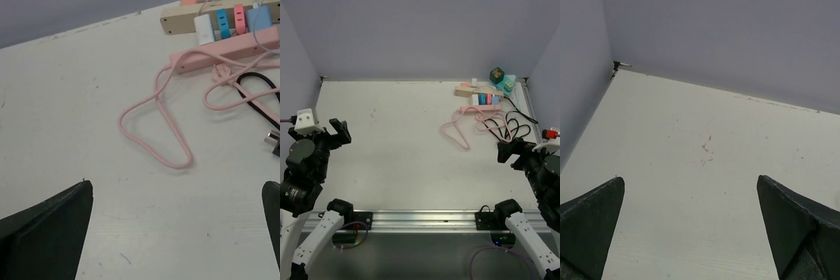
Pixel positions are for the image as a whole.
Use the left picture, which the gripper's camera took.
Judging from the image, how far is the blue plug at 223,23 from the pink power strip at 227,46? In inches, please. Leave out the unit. 1.8
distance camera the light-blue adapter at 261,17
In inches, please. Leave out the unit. 19.9
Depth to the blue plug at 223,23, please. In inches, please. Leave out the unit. 20.9
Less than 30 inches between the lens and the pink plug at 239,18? Yes.
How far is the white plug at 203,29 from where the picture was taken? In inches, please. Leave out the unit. 21.3
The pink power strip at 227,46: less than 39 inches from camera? Yes.
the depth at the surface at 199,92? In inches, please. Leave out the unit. 21.8
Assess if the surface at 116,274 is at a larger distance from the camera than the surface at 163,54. No.
